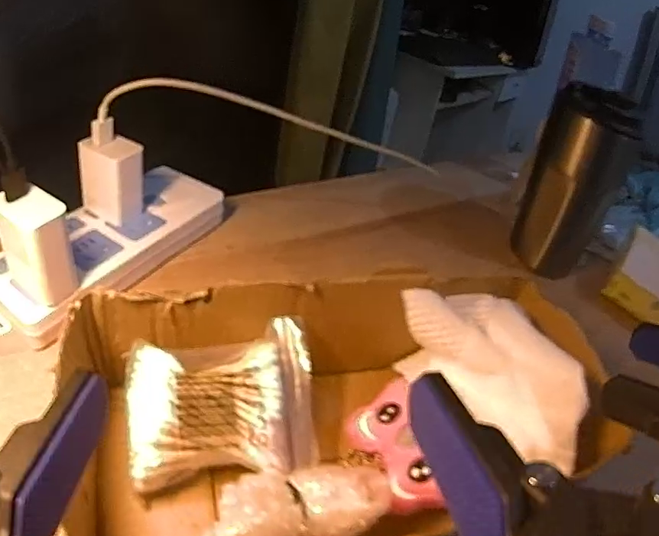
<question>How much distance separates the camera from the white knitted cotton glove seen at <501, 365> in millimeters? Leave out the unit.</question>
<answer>216</answer>
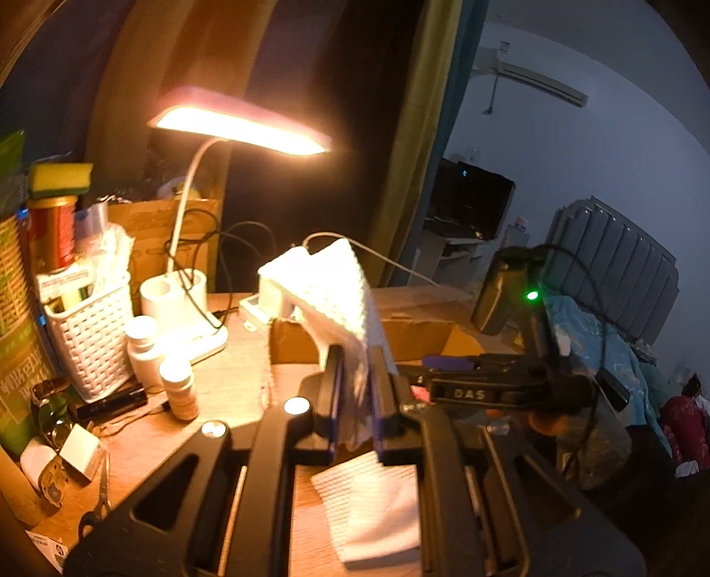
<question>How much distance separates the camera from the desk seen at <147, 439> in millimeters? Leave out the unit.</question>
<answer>169</answer>
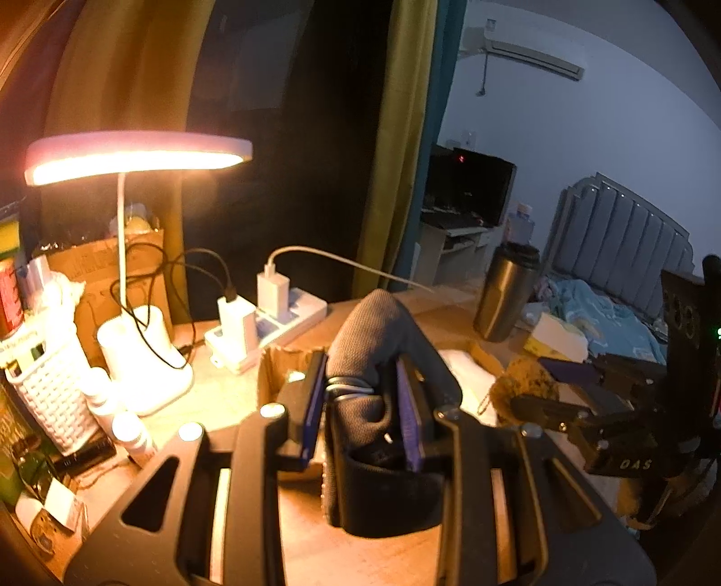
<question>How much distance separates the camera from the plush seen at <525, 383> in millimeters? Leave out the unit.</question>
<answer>150</answer>
